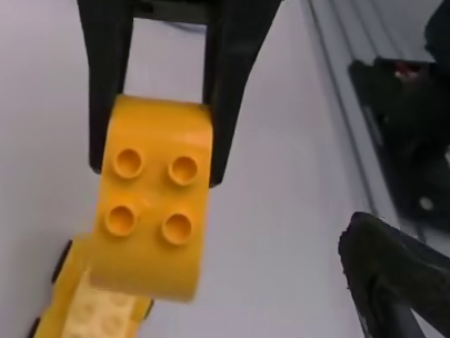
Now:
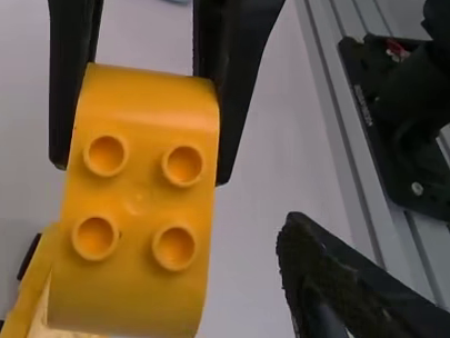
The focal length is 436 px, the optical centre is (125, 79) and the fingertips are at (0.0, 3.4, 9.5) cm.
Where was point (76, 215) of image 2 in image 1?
[107, 204]
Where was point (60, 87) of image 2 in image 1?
[96, 112]
